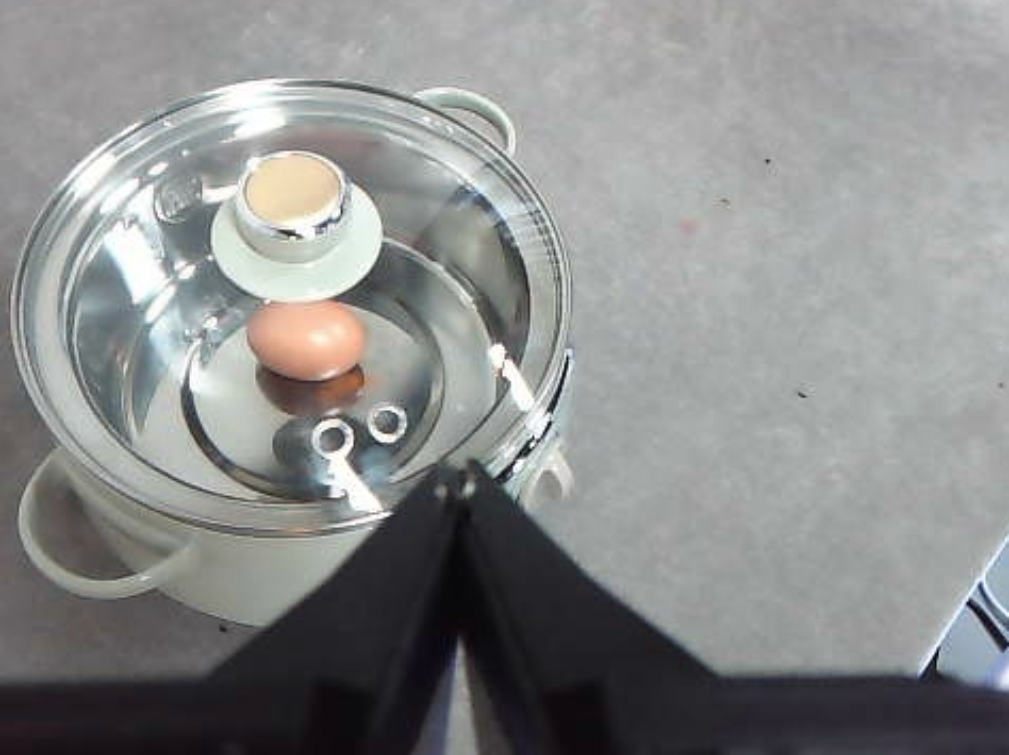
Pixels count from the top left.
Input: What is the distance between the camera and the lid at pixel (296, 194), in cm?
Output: Approx. 38.3 cm
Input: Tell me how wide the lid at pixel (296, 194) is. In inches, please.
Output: Approx. 9.5 in
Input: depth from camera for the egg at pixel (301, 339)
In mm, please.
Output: Approx. 453 mm
